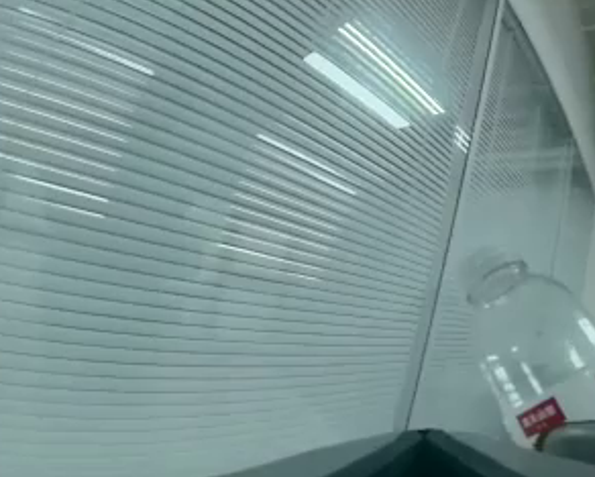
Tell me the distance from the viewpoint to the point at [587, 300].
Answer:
Approximately 1.621 m.
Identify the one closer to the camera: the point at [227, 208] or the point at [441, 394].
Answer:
The point at [227, 208].
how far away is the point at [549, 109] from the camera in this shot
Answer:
Approximately 1.115 m.
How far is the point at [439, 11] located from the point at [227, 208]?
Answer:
Approximately 0.774 m.
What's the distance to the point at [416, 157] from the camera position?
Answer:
Approximately 0.695 m.
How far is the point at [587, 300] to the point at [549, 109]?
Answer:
Approximately 1.660 m.
